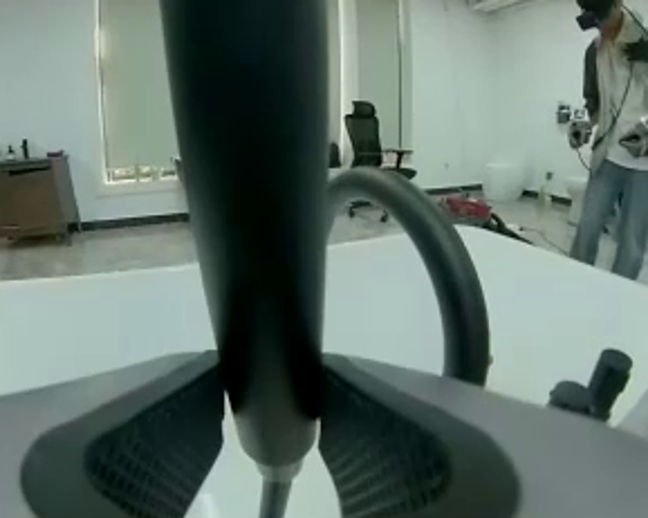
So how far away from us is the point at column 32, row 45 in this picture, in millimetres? Close to 1986 millimetres.
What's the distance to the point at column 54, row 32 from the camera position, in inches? That's 80.3 inches.
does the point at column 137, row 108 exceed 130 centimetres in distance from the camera yes
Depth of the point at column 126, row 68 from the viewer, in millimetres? I'd estimate 2512 millimetres.
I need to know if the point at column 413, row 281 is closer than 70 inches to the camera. yes
